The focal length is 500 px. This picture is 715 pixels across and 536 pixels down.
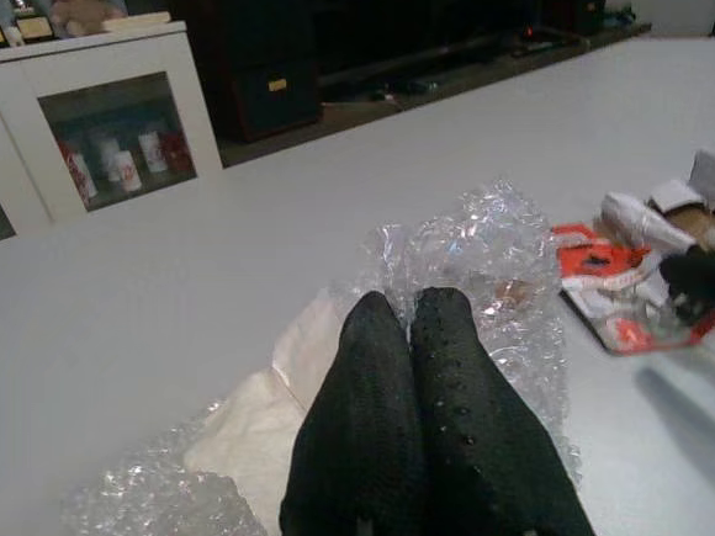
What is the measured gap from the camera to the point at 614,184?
17.89 inches

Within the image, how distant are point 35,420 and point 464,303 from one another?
0.938 ft

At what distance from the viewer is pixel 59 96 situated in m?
0.889

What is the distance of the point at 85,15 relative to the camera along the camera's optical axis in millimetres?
1069

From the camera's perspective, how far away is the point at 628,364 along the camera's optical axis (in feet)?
0.843

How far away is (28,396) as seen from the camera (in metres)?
0.301

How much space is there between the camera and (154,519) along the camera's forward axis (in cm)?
20.9

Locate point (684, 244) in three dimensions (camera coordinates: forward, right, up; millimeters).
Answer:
(302, 200, 14)

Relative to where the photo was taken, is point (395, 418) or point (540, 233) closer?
point (395, 418)

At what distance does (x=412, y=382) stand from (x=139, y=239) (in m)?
0.486

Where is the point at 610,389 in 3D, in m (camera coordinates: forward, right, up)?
(0.243, 0.125, -0.060)

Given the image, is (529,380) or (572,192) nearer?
(529,380)

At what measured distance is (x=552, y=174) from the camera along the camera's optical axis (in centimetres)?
49.6

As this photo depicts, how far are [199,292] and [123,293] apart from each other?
0.068 meters

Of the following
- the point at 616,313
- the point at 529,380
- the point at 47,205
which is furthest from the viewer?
the point at 47,205

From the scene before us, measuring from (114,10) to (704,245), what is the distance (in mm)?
1218

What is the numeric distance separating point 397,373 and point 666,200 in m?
0.372

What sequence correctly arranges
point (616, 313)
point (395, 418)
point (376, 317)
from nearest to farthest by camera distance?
point (395, 418) → point (376, 317) → point (616, 313)

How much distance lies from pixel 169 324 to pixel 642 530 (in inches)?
11.73

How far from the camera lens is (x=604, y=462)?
0.687 feet

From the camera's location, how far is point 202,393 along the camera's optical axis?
0.916 ft

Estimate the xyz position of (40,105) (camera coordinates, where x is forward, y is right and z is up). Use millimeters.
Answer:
(859, -546, 280)

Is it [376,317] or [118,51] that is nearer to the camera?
[376,317]
